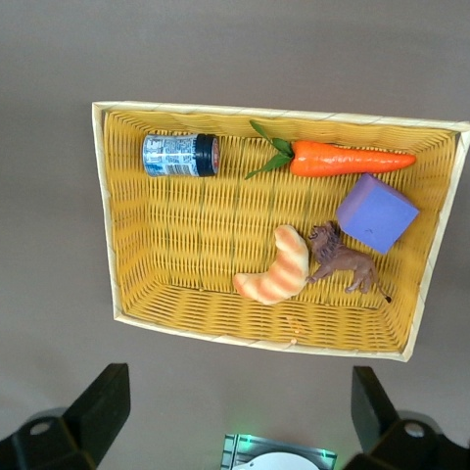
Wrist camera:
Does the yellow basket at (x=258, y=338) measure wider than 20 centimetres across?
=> yep
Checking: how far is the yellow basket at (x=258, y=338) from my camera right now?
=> 19.3 inches
